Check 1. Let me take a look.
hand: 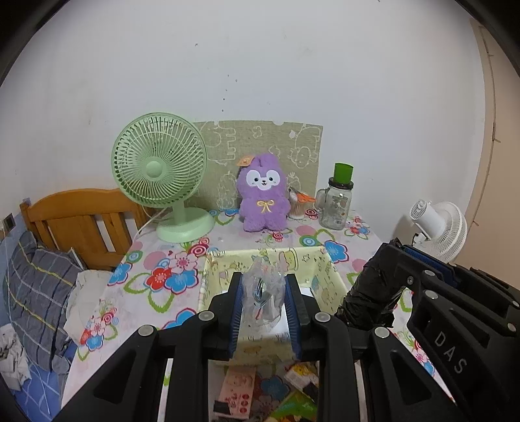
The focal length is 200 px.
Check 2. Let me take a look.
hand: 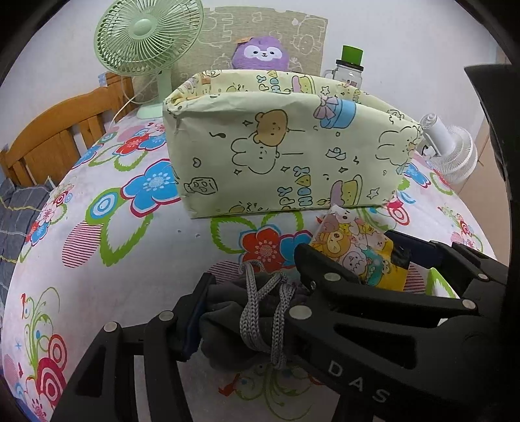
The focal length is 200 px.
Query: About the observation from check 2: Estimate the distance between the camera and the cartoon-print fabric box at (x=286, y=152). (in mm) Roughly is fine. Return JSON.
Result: {"result_mm": 120}
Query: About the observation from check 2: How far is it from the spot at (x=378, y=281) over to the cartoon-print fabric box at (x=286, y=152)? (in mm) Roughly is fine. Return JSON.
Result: {"result_mm": 101}
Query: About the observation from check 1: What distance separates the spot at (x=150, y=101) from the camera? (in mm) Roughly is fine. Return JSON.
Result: {"result_mm": 448}
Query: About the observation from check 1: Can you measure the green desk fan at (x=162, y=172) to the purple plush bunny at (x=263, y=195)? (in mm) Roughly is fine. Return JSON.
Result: {"result_mm": 265}
